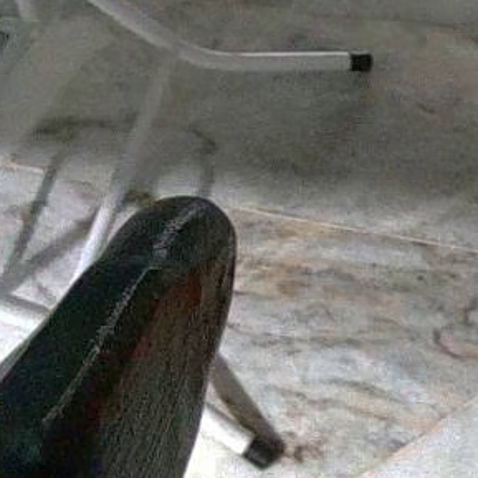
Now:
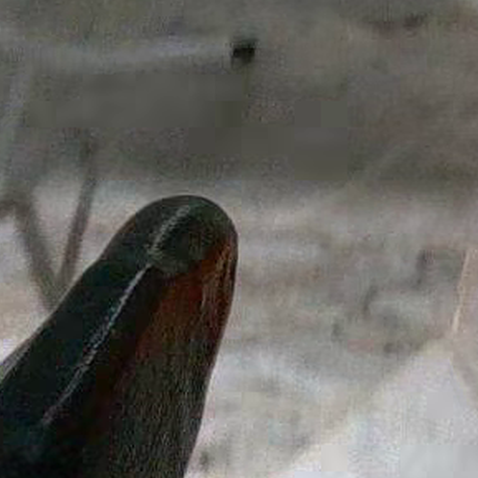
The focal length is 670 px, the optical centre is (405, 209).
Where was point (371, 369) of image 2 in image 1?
[469, 380]
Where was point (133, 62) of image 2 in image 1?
[258, 68]
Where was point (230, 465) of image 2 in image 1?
[324, 463]
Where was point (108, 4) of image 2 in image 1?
[237, 15]
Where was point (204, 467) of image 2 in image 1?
[297, 463]
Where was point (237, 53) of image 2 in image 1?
[355, 67]
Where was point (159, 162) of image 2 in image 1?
[274, 165]
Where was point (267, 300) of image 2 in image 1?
[368, 304]
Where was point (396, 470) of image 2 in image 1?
out of view
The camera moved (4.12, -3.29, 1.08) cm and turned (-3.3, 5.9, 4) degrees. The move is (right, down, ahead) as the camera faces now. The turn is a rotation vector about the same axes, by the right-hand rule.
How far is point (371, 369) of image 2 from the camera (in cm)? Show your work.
Same point in image 1: (469, 380)
Lens distortion: small
Without the rotation = (469, 380) rotated by (3.3, -5.9, -4) degrees = (410, 336)
Shift in x = 410 − 371 = 39 px
Pixels from centre = 410 − 405 = 5 px
Depth = (focal length × move right − pixels from centre × move ahead) ÷ shift = (670 × 4.12 − 5 × 1.08) ÷ 39 = (2760.4 − 5.4) ÷ 39 = 2755 ÷ 39 = 70.6 cm
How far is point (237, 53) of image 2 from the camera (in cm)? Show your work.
Same point in image 1: (355, 67)
Lens distortion: small
Without the rotation = (355, 67) rotated by (3.3, -5.9, -4) degrees = (272, 30)
Shift in x = 272 − 237 = 35 px
Pixels from centre = 272 − 405 = -133 px
Depth = (focal length × move right − pixels from centre × move ahead) ÷ shift = (670 × 4.12 − (-133) × 1.08) ÷ 35 = (2760.4 − (-143.64)) ÷ 35 = 2904.04 ÷ 35 = 83.0 cm
